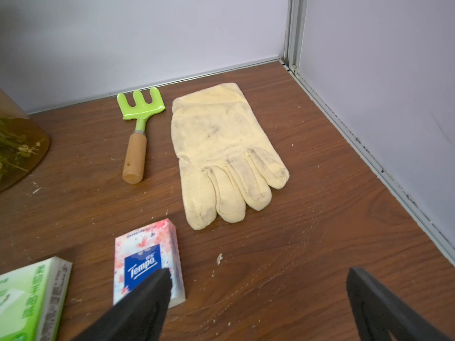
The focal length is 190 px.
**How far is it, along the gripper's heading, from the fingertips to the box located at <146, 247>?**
Counting only the direction the gripper points, the box located at <146, 247> is ahead of the jaw tips by 7.5 cm.

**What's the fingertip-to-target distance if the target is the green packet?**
The distance from the fingertips to the green packet is 20.7 cm.

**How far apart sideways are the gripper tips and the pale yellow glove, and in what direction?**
The arm's lateral step to align the jaws with the pale yellow glove is 3.4 cm left.

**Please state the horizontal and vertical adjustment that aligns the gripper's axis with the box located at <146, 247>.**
Aligning the claw with the box located at <146, 247> in the gripper's frame takes 10.8 cm left and 6.0 cm down.

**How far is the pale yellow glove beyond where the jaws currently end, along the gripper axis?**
The axial distance from the jaws to the pale yellow glove is 18.6 cm.

